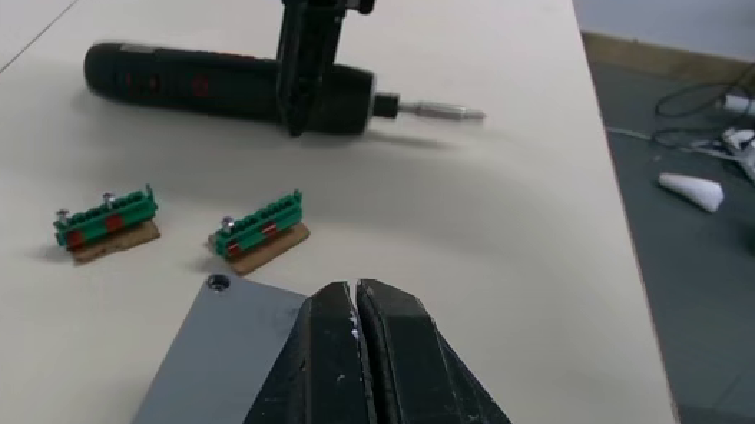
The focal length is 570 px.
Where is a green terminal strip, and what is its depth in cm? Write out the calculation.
Pixel: (281, 214)
Edge pixels: (215, 248), (301, 205)
Span in pixels = sqrt((301 - 215)^2 + (248 - 205)^2) = 96 px
Physical span ≈ 4.5 cm
Distance = focal length * physical span / span in pixels = 570 * 4.5 / 96 = 26.7 cm
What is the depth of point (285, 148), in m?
0.33
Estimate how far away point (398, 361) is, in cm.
6.8
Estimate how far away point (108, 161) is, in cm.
31.3
